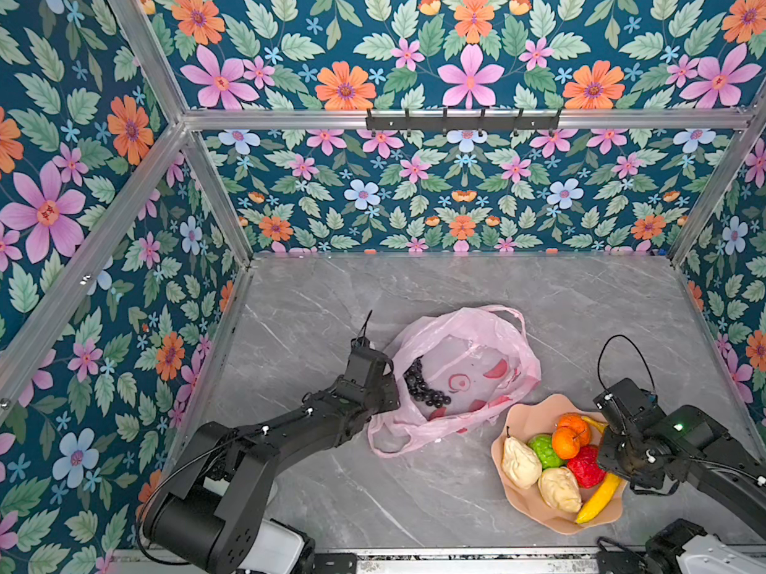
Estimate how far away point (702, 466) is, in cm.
52.2
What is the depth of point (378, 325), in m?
1.08
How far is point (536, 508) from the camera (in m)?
0.80
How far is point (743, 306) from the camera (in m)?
1.01
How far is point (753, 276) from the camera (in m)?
0.98
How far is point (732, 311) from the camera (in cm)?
105.7
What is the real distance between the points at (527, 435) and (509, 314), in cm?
25.5
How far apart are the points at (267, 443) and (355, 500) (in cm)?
41.4
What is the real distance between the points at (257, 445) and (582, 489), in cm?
58.2
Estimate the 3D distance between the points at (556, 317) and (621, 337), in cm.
40.0
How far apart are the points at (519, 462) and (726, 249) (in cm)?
73.8
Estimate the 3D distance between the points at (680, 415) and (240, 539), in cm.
53.2
